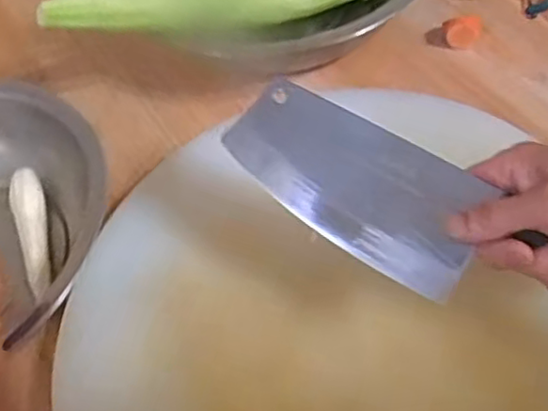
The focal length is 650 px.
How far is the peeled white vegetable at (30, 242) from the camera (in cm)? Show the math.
Edges: (14, 171), (43, 300)
Physical size ≈ 10.8 cm
Size in pixels = √((43 - 14)² + (300 - 171)²) = 132 px
Distance = focal length × physical size / size in pixels = 650 × 10.8 / 132 = 53.2 cm
